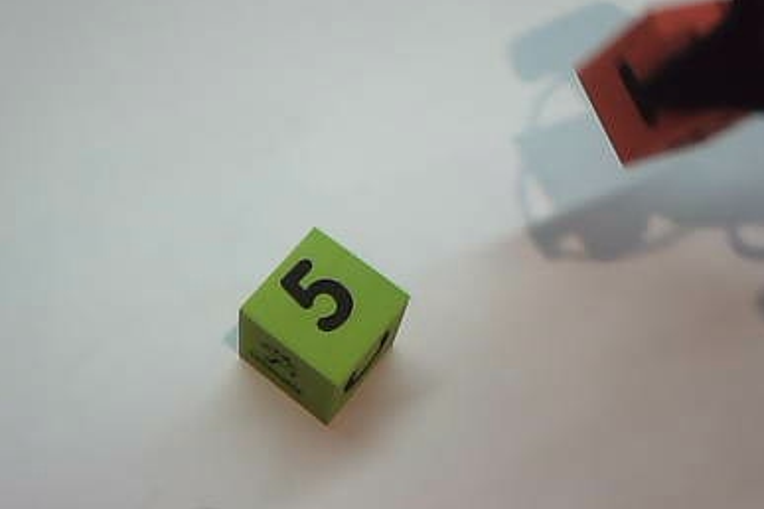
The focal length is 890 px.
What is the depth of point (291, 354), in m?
0.357
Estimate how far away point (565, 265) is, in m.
0.440
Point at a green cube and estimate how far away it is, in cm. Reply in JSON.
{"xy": [320, 322], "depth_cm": 35.9}
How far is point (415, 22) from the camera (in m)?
0.515
